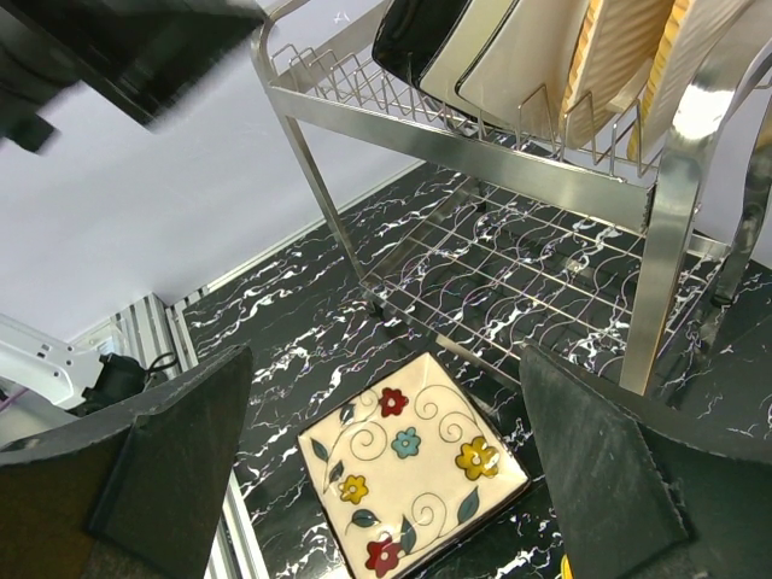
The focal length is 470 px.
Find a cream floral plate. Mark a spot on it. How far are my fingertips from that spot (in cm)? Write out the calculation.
Where the fingertips would meet: at (385, 356), depth ≈ 14.9 cm
Cream floral plate: at (408, 467), depth ≈ 54.2 cm
Ahead = object depth - fingertip depth = 54.2 - 14.9 = 39.3 cm
Right of the fingertips ≈ 2.2 cm
Down from the fingertips ≈ 17.9 cm
Distance = sqrt(ahead^2 + right^2 + down^2) = sqrt(39.3^2 + 2.2^2 + 17.9^2) = 43.2 cm
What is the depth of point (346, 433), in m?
0.589
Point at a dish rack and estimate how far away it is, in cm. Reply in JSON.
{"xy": [567, 250], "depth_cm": 69.1}
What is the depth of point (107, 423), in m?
0.086
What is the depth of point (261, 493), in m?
0.582
